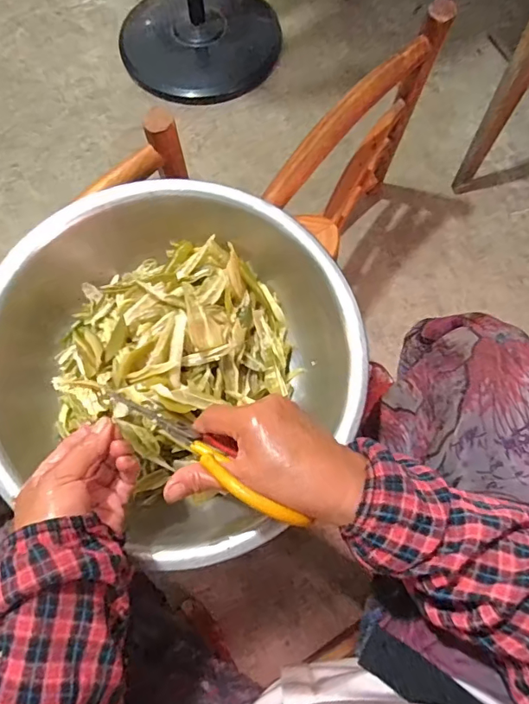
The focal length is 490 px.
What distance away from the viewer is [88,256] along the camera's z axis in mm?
686

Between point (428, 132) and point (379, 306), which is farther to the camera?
point (428, 132)

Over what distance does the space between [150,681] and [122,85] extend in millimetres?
1214

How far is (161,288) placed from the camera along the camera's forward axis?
0.50m

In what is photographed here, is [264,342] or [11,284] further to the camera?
[264,342]

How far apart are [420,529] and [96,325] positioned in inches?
14.04

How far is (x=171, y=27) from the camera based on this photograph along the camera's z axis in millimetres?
1206

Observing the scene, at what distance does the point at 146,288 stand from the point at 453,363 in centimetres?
30.0

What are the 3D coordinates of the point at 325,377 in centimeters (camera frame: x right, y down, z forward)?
(6.2, 2.5, 50.1)

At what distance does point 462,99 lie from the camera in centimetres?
114.4

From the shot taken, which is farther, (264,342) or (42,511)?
(264,342)

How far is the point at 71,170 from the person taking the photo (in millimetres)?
1097

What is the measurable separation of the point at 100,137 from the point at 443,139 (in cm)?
78.6

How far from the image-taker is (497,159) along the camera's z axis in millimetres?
1125

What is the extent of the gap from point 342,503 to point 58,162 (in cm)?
107.5

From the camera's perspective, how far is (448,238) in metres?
1.05

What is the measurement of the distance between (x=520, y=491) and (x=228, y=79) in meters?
1.14

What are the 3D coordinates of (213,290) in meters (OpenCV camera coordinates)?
(-0.055, -0.066, 0.527)

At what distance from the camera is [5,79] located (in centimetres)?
118.4

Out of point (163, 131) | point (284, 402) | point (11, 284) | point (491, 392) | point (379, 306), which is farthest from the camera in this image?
point (379, 306)

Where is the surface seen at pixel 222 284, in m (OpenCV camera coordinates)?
(-0.046, -0.073, 0.530)

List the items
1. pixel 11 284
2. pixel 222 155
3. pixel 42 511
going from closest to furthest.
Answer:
pixel 42 511 → pixel 11 284 → pixel 222 155

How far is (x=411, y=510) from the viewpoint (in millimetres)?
323
